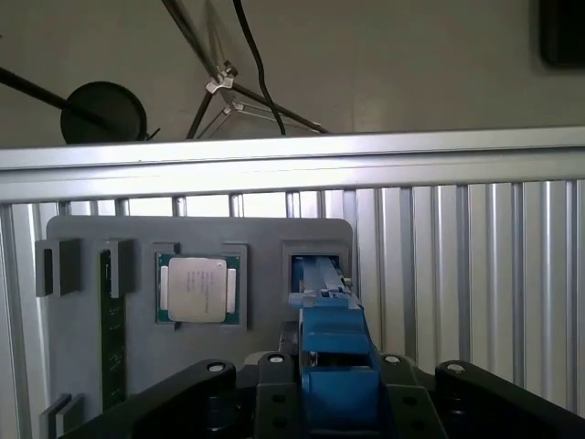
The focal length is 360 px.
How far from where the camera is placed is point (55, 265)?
22.0cm

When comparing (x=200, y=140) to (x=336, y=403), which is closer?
(x=336, y=403)

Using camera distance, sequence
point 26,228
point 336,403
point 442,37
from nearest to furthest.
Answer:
point 336,403 < point 26,228 < point 442,37

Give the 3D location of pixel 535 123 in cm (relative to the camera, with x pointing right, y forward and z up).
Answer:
(72.6, 106.9, 30.3)

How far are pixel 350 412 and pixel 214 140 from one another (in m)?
0.199

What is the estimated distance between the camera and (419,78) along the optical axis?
105.6cm

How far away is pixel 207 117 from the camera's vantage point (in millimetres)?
996

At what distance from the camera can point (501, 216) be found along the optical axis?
10.22 inches

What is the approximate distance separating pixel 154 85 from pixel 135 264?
0.944 metres

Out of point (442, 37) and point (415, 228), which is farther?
point (442, 37)

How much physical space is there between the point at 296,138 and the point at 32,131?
1098mm

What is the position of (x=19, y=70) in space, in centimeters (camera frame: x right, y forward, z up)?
(-77.4, 101.8, 43.7)

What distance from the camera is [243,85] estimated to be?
40.55 inches

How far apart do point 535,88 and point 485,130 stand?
3.465ft

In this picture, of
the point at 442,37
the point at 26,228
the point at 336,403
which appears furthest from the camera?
the point at 442,37

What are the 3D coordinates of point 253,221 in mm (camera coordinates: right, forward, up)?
(-26, 245, 2)

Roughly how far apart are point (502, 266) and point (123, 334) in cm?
26.9

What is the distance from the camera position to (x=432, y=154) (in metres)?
0.258

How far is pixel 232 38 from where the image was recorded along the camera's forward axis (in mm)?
1030

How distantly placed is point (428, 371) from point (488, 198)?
5.19 inches

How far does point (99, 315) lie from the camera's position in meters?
0.221

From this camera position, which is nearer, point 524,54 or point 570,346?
point 570,346

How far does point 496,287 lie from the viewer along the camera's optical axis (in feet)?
0.852
